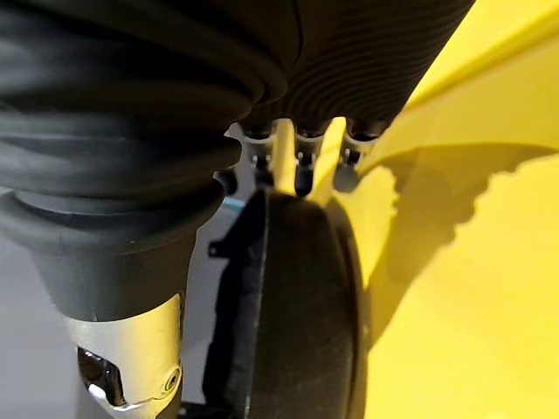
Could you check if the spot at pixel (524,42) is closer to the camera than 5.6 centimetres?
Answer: No
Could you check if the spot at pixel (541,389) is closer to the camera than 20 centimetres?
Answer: Yes
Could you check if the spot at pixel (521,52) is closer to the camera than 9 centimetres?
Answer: No
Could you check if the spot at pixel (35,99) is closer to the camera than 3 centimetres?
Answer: No
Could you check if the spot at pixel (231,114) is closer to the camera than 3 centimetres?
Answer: No
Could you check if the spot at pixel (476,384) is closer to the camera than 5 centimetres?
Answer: No
